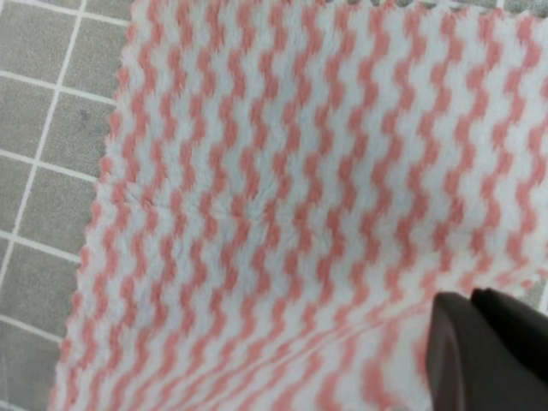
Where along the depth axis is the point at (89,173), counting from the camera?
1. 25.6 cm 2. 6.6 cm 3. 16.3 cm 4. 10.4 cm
1
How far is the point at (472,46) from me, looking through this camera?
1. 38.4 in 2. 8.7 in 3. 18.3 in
2
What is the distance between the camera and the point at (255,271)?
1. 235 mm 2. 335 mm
1
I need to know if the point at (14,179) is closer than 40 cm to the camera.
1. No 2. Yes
2
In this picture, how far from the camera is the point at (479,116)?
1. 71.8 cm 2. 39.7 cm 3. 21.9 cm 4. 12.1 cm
3
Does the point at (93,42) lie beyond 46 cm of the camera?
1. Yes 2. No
2
